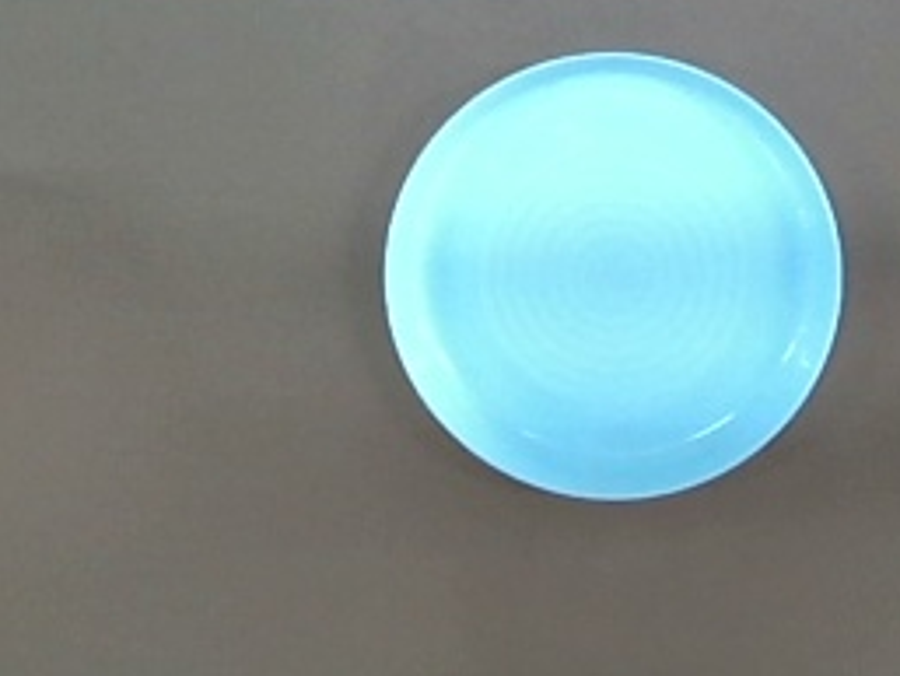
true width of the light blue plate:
18.5 cm.
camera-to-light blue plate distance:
56.3 cm.
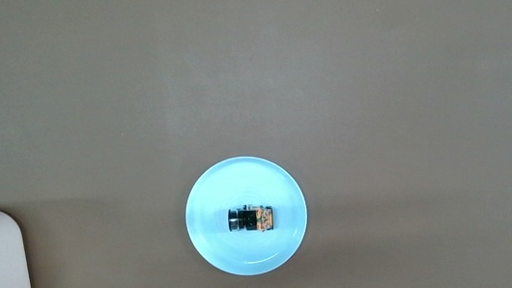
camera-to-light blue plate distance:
57.7 cm.
